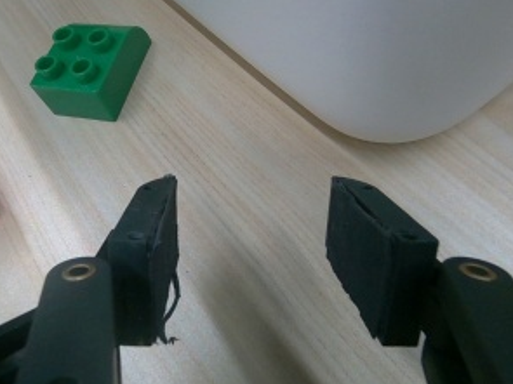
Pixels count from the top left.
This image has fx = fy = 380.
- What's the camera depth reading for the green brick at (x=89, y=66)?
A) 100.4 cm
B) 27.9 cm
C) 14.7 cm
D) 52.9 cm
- C
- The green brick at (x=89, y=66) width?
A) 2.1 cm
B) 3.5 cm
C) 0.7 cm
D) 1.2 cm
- B
